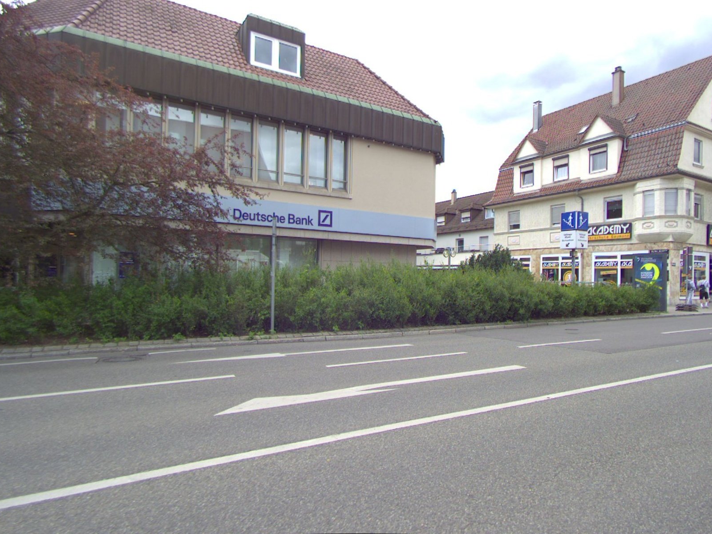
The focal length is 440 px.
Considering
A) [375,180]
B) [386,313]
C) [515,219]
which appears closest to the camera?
[386,313]

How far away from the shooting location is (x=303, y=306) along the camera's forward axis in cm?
1095

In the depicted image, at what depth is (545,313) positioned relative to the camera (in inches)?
602

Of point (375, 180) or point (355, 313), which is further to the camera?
point (375, 180)

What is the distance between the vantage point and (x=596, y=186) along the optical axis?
92.6ft

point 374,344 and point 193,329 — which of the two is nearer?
point 374,344

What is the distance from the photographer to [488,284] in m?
13.4

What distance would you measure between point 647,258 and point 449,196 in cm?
3186

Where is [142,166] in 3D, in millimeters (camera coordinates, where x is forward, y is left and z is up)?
(10693, 5168, 2332)

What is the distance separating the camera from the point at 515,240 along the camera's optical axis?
3380cm

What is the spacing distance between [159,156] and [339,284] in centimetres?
558

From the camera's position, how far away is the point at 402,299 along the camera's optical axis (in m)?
12.1

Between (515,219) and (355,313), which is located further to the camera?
(515,219)

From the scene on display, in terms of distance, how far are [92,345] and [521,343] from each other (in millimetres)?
8634

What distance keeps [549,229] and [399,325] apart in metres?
23.4

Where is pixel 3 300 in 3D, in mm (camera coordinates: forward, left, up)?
(9233, 7337, -665)

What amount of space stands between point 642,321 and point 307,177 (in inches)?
509

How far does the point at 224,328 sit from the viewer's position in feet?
33.4

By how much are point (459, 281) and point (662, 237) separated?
18.4 m

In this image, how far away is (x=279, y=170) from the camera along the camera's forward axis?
16490 mm

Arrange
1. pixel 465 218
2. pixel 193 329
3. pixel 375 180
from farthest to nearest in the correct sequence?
pixel 465 218 → pixel 375 180 → pixel 193 329

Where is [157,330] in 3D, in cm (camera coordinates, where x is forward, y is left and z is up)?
(953, 429, -132)

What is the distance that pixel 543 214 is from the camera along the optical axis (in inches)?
1247
